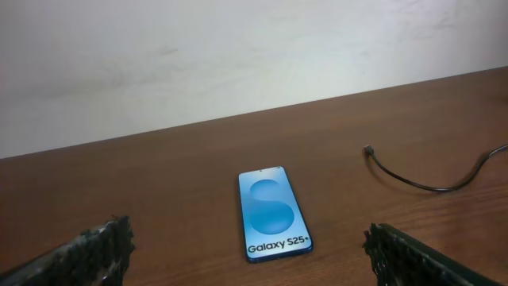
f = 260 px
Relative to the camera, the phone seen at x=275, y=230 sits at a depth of 11.9 inches.
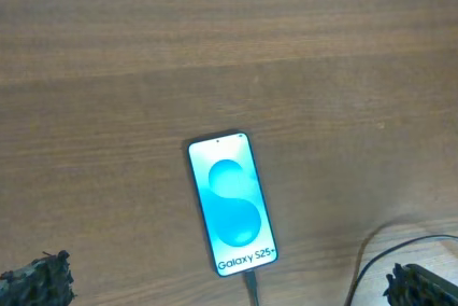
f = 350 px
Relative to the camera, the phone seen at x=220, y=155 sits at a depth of 16.3 inches.
